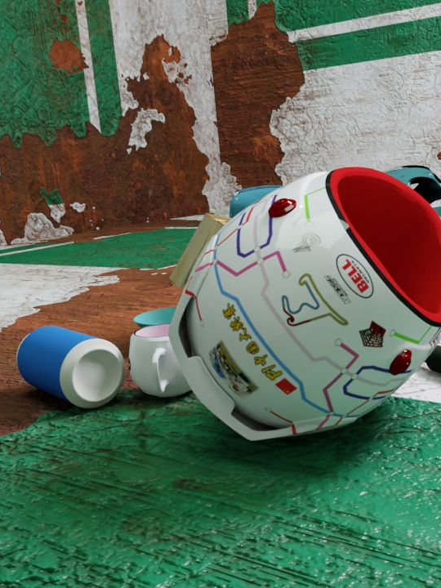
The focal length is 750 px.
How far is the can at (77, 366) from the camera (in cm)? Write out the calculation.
Edges: (22, 340), (120, 387)
Real size: about 12.9 cm
Size in the image = sqrt((120 - 22)^2 + (387 - 340)^2) = 109 px
Distance = focal length * real size / size in the image = 750 * 12.9 / 109 = 88.8 cm
